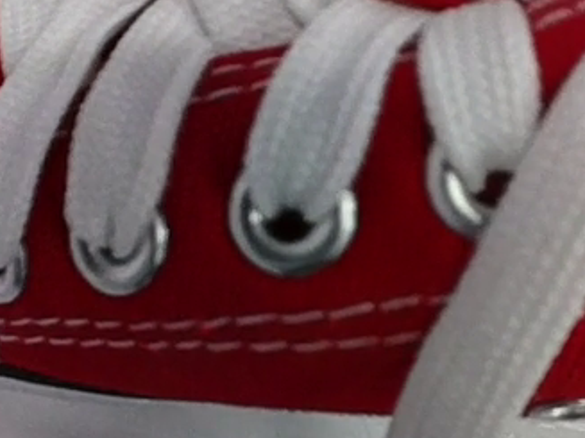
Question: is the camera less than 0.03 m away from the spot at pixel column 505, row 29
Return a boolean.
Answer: False

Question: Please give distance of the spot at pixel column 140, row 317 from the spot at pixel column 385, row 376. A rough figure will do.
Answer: 0.02 m

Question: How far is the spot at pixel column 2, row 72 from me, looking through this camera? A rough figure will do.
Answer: 0.06 m

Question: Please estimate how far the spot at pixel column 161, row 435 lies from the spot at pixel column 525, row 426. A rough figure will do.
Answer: 0.06 m

